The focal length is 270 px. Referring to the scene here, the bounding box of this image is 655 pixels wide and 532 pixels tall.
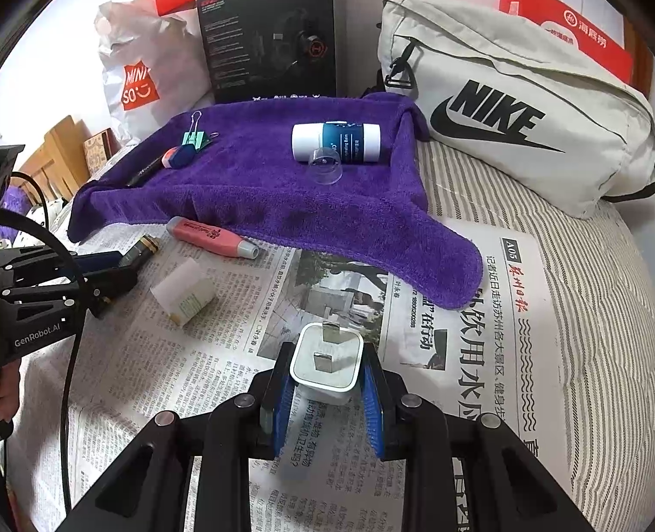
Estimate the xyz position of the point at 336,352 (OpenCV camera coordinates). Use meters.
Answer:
(0.004, 0.034, 0.100)

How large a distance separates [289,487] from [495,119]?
1.039 ft

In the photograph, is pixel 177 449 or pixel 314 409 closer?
pixel 177 449

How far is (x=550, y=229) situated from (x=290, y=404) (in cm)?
25.2

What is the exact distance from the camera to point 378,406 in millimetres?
70

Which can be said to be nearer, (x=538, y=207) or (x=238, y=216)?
(x=238, y=216)

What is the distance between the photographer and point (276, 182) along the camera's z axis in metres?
0.21

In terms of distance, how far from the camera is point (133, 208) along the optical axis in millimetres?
190

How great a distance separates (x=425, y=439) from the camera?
0.05 metres

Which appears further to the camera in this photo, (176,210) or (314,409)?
(176,210)

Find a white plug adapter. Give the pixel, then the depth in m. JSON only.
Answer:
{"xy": [327, 365], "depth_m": 0.096}

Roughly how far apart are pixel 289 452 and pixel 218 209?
15.0 cm

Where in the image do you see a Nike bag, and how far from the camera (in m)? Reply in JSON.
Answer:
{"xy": [516, 101], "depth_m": 0.164}

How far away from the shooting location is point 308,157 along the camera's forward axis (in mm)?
219

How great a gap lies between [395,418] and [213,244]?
5.93 inches

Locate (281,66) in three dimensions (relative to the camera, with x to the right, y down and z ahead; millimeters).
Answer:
(-68, -296, 306)

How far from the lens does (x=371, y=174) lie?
21.4cm

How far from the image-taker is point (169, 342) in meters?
0.13

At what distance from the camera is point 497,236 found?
16.3 centimetres
